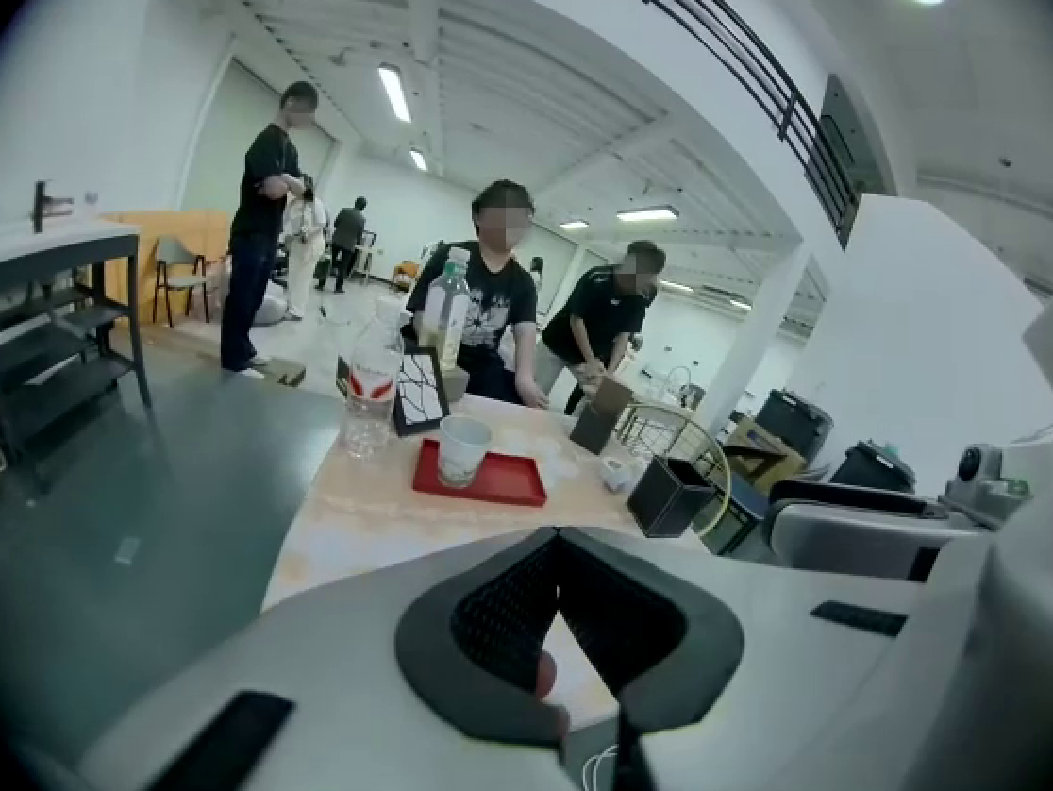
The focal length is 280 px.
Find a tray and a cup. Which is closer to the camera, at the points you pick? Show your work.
Tray: at (497, 478), depth ≈ 43.0 cm
Cup: at (461, 452), depth ≈ 35.1 cm
Depths: 35.1 < 43.0
Closer to the camera: cup
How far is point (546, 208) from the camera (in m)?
4.77
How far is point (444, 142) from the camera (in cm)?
325.4
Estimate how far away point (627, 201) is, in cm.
358.9
